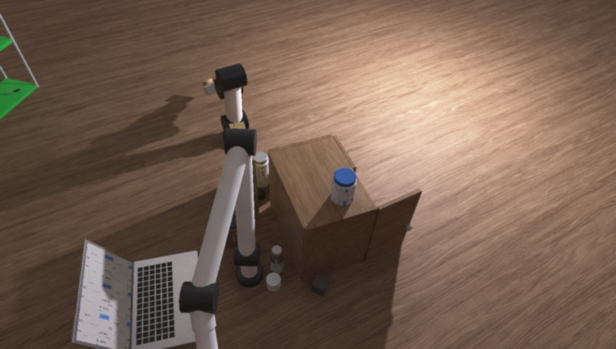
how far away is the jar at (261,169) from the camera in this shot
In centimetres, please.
159
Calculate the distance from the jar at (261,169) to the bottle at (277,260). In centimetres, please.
39
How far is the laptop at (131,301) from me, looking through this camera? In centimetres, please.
132
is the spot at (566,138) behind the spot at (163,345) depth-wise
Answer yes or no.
yes
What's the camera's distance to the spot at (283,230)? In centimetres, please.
148
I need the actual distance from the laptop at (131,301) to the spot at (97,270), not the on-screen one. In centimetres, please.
15
